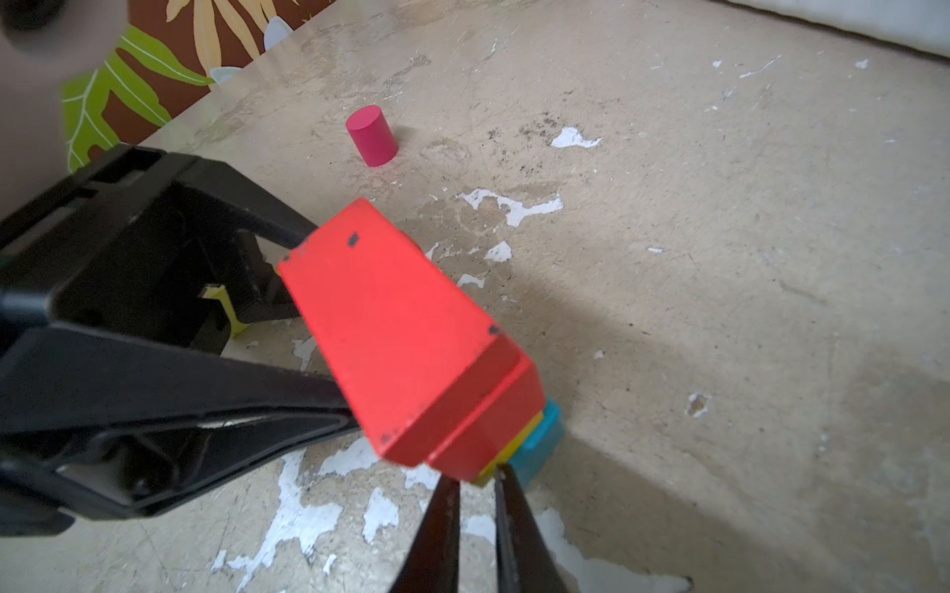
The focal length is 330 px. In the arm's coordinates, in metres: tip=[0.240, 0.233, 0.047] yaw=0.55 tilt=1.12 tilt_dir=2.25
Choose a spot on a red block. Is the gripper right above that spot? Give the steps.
Red block: pixel (423, 361)
Going straight down, the gripper lands at: (470, 484)
Offset right in the image ≈ 0.005 m, after correcting for the viewing angle (in raw pixels, the point is left of the landing spot)
Offset up in the image ≈ 0.011 m
Image right, in the arm's axes = (cos(yaw), sin(yaw)) = (cos(0.55), sin(0.55)) = (0.853, 0.523)
Image up, in the arm's axes = (-sin(yaw), cos(yaw)) = (-0.523, 0.853)
Move = offset right × image right + offset up × image up = 0.005 × (0.853, 0.523) + 0.011 × (-0.523, 0.853) = (-0.001, 0.012) m
Target = tip + move = (0.240, 0.233) + (-0.001, 0.012) = (0.239, 0.245) m
Length of the move = √((-0.001)² + 0.012²) = 0.012 m
Lined up (within 0.02 m)? 0.012 < 0.02, so yes
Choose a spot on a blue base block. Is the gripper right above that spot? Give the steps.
Blue base block: pixel (532, 453)
Going straight down, the gripper lands at: (470, 484)
Offset right in the image ≈ 0.017 m
Offset up in the image ≈ 0.009 m
Image right, in the arm's axes = (cos(yaw), sin(yaw)) = (cos(0.55), sin(0.55)) = (0.853, 0.523)
Image up, in the arm's axes = (-sin(yaw), cos(yaw)) = (-0.523, 0.853)
Move = offset right × image right + offset up × image up = 0.017 × (0.853, 0.523) + 0.009 × (-0.523, 0.853) = (0.010, 0.017) m
Target = tip + move = (0.240, 0.233) + (0.010, 0.017) = (0.250, 0.250) m
Length of the move = √(0.010² + 0.017²) = 0.01972 m
Lined up (within 0.02 m)? 0.01972 < 0.02, so yes
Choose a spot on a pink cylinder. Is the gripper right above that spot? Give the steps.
Pink cylinder: pixel (367, 126)
Going straight down, the gripper lands at: (470, 484)
Offset right in the image ≈ -0.077 m
Offset up in the image ≈ 0.222 m
Image right, in the arm's axes = (cos(yaw), sin(yaw)) = (cos(0.55), sin(0.55)) = (0.853, 0.523)
Image up, in the arm's axes = (-sin(yaw), cos(yaw)) = (-0.523, 0.853)
Move = offset right × image right + offset up × image up = -0.077 × (0.853, 0.523) + 0.222 × (-0.523, 0.853) = (-0.182, 0.149) m
Target = tip + move = (0.240, 0.233) + (-0.182, 0.149) = (0.058, 0.382) m
Length of the move = √((-0.182)² + 0.149²) = 0.235 m
Lined up (within 0.02 m)? 0.235 ≥ 0.02, so no
